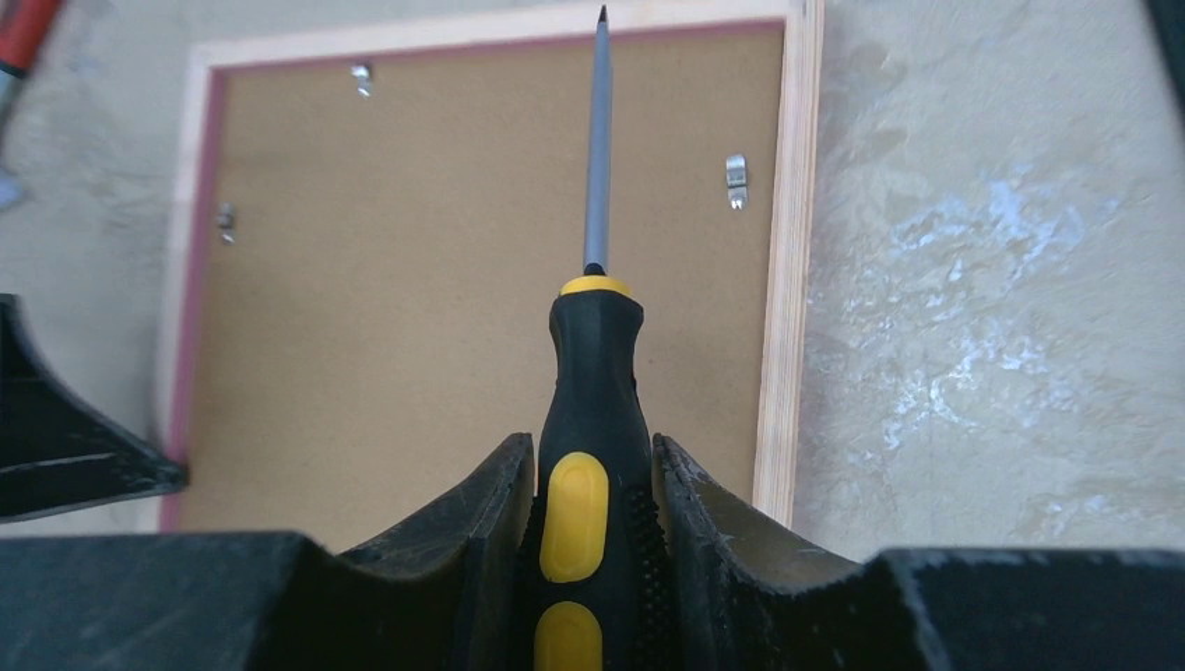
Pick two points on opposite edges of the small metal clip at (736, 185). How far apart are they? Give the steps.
Real size: about 2.4 cm
Edges: (736, 155), (736, 208)
Size in pixels = 208 - 155 = 53 px
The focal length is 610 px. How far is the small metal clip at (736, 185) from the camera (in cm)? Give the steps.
Distance = focal length * real size / size in pixels = 610 * 2.4 / 53 = 27.6 cm
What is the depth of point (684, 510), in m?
0.094
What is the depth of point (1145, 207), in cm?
22.2
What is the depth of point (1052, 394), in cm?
22.6
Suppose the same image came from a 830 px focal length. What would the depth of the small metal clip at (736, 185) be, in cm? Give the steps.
Distance = focal length * real size / size in pixels = 830 * 2.4 / 53 = 37.6 cm
